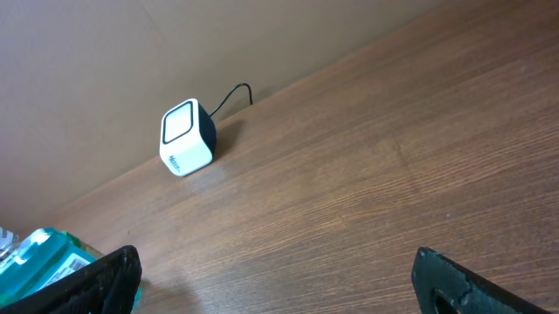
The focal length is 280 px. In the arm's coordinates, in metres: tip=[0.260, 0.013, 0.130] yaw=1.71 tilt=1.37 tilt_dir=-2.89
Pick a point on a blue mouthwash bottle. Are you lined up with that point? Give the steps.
Blue mouthwash bottle: pixel (39, 260)
Where the gripper would land if lowered straight down: below the image
Error right in the image ≈ -0.291 m
Error up in the image ≈ 0.103 m
Image right, in the arm's axes = (cos(yaw), sin(yaw)) = (cos(1.71), sin(1.71)) = (-0.139, 0.990)
Image up, in the arm's axes = (-sin(yaw), cos(yaw)) = (-0.990, -0.139)
Move = error right × image right + error up × image up = -0.291 × (-0.139, 0.990) + 0.103 × (-0.990, -0.139) = (-0.062, -0.302) m
Goal = tip + move = (0.260, 0.013) + (-0.062, -0.302) = (0.198, -0.289) m
Length of the move = √((-0.062)² + (-0.302)²) = 0.308 m
Lined up (within 0.02 m)? 0.308 ≥ 0.02, so no
